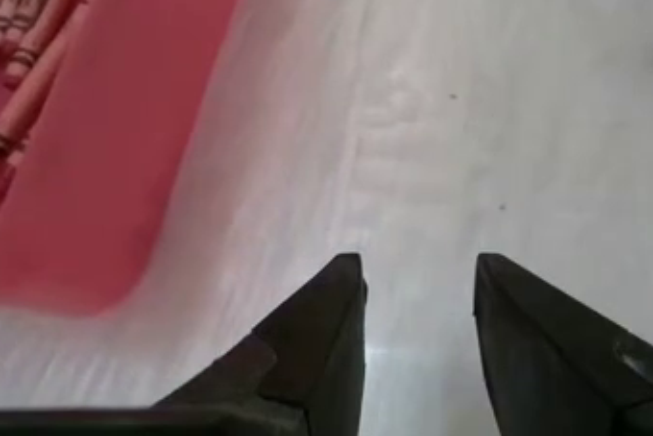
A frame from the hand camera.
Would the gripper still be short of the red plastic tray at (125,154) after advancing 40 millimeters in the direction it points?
yes
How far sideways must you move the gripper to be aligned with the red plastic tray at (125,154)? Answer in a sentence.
Measured sideways from the fingers, the position of the red plastic tray at (125,154) is 73 millimeters to the left.
